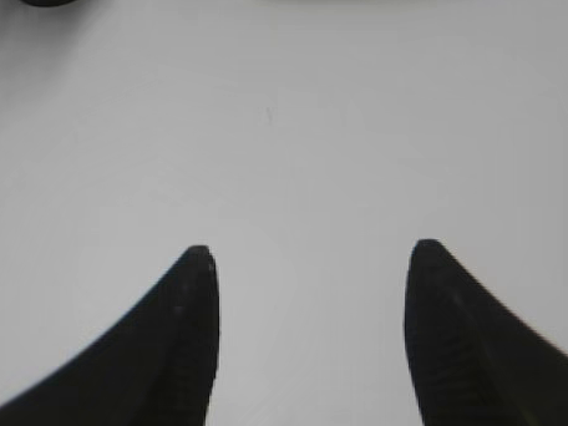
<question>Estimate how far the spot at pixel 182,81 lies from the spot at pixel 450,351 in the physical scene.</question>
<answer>The real-world distance between the spot at pixel 450,351 and the spot at pixel 182,81 is approximately 39.0 centimeters.</answer>
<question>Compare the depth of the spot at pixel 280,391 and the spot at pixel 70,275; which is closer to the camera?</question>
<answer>In the comparison between the spot at pixel 280,391 and the spot at pixel 70,275, the closer to the camera is the spot at pixel 280,391.</answer>
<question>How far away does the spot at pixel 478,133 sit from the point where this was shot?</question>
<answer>Along the camera's viewing axis, the spot at pixel 478,133 is 39.5 centimeters out.</answer>
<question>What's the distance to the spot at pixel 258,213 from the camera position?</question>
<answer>The z-distance from the camera to the spot at pixel 258,213 is 37.9 centimeters.</answer>
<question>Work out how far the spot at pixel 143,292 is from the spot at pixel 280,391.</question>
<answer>The spot at pixel 143,292 and the spot at pixel 280,391 sit about 9.9 centimeters from each other.</answer>
